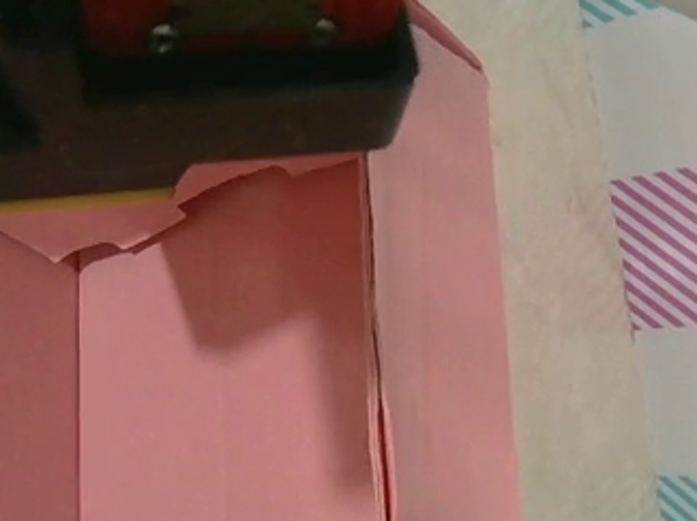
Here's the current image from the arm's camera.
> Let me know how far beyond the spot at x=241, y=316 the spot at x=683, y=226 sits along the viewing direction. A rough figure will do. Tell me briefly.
The spot at x=683, y=226 is 31cm farther back.
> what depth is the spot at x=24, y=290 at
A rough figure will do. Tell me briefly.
The camera is 17cm from the spot at x=24, y=290.
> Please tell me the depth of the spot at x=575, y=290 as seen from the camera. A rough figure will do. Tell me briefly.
Somewhere near 40cm.
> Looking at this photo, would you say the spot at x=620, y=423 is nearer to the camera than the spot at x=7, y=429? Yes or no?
No
